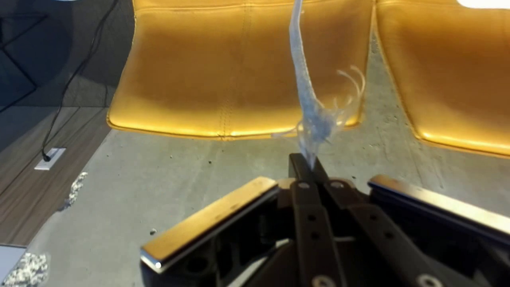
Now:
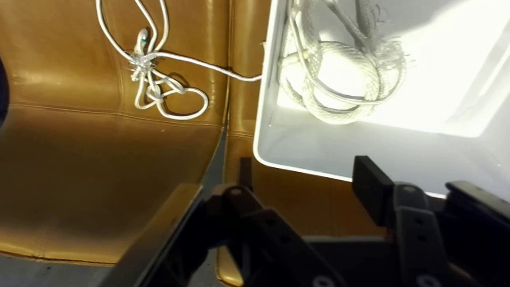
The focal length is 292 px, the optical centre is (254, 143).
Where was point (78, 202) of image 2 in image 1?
[244, 85]
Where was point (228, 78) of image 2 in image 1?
out of view
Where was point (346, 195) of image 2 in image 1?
out of view
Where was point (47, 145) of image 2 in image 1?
[187, 42]
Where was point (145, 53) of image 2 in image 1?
out of view
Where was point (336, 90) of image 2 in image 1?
out of view
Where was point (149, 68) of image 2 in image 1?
out of view
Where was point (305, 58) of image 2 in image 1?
out of view
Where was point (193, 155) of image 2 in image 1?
[347, 28]
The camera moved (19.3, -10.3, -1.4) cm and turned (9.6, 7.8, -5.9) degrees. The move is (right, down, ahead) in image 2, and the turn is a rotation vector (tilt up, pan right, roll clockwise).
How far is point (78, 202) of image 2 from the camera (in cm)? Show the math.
In image 1: (244, 85)
Lens distortion: small
Corrected for the turn = (244, 85) rotated by (-9.6, -7.8, 5.9) degrees = (208, 131)
Disparity in x = 208 - 78 = 130 px
Pixels from centre = 208 - 254 = -46 px
Depth = (focal length × move right - pixels from centre × move ahead) / disparity = (292 × 19.3 - (-46) × (-1.4)) / 130 = (5635.6 - 64.4) / 130 = 5571.2 / 130 = 42.9 cm
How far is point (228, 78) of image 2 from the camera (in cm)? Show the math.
In image 1: out of view, so can't triangulate
Depth by eye ≈ 50.7 cm
